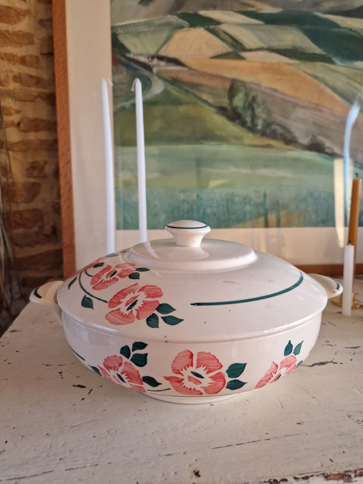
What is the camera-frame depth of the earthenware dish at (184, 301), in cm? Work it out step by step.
Edges: (30, 299), (340, 285)
Real span across the line of sight ≈ 31.4 cm
Span in pixels = √((340 - 30)² + (299 - 285)²) = 310 px
Focal length ≈ 320 px
Distance from the camera = focal length × real span / span in pixels = 320 × 31.4 / 310 = 32.4 cm
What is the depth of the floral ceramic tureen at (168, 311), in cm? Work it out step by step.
Edges: (31, 300), (341, 286)
Real span across the line of sight ≈ 31.4 cm
Span in pixels = √((341 - 31)² + (300 - 286)²) = 310 px
Distance from the camera = focal length × real span / span in pixels = 320 × 31.4 / 310 = 32.4 cm
